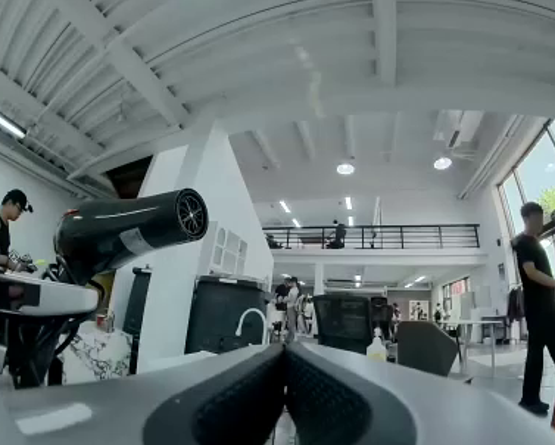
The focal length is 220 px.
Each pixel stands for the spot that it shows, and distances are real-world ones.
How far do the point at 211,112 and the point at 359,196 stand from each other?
223.31 inches

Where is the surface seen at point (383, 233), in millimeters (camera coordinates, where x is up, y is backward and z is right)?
(-329, -6505, 3312)

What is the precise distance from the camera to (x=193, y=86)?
1802 mm

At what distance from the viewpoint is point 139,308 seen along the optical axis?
5.408ft

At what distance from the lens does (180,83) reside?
176.9 centimetres

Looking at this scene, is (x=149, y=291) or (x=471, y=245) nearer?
(x=149, y=291)

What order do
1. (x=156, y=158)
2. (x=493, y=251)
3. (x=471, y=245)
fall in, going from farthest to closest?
1. (x=471, y=245)
2. (x=493, y=251)
3. (x=156, y=158)

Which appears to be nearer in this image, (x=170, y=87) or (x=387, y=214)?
(x=170, y=87)

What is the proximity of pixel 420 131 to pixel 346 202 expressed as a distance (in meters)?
2.945

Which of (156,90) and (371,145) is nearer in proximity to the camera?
(156,90)

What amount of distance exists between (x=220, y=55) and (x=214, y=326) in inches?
80.95

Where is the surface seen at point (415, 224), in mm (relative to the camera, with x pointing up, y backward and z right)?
(-38, -6243, 4327)

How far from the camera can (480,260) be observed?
5043 millimetres

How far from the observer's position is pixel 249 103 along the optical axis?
1.805 metres

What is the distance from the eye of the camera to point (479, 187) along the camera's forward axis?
208.13 inches

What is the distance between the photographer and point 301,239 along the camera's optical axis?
7059 millimetres

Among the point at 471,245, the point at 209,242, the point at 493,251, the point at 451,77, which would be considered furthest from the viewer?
the point at 471,245

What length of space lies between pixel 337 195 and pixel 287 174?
1732 millimetres

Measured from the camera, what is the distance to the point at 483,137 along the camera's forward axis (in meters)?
4.310

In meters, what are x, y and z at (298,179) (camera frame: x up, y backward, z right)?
(1.394, -7.013, 0.653)

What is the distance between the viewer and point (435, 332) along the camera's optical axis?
40.19 inches

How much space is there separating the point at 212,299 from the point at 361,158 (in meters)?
6.183

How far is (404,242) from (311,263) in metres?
2.904
